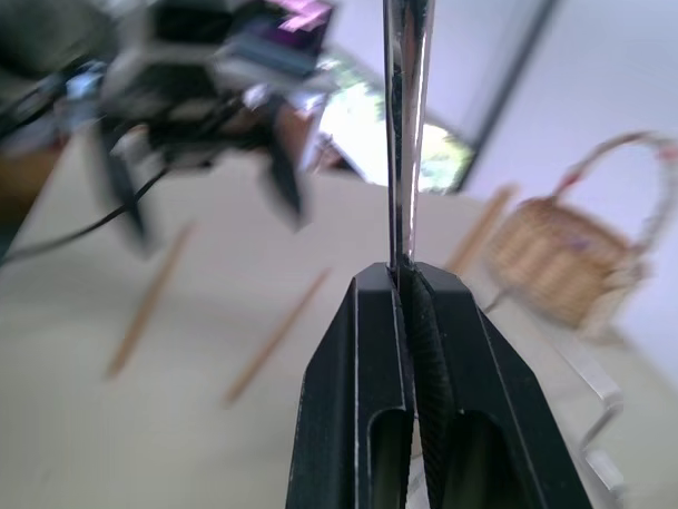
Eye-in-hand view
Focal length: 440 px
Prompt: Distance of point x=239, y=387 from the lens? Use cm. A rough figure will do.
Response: Its depth is about 38 cm.

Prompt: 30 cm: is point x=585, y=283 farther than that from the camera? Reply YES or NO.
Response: YES

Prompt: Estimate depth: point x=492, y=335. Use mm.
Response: Depth: 69 mm.

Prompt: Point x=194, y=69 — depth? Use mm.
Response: It's about 225 mm away.

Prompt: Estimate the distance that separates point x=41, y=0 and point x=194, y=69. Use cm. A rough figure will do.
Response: My estimate is 13 cm.

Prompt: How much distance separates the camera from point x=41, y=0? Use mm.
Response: Close to 262 mm.

